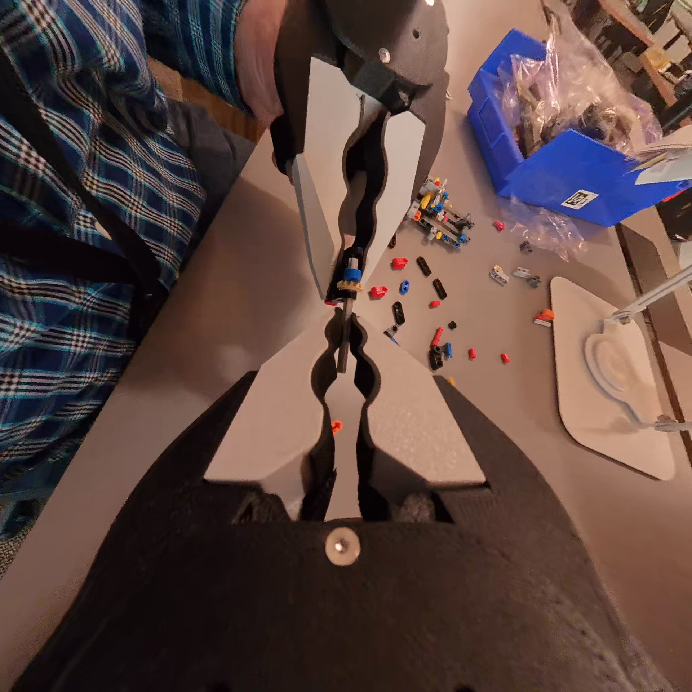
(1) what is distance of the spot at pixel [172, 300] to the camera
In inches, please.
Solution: 8.2 inches
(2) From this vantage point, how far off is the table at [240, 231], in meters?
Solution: 0.249 meters
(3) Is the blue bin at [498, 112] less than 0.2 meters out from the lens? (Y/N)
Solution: N
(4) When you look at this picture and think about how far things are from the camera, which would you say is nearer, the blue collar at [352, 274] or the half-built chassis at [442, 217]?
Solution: the blue collar
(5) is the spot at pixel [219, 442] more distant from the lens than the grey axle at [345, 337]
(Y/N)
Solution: N
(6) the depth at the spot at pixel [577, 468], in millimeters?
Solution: 281 millimeters
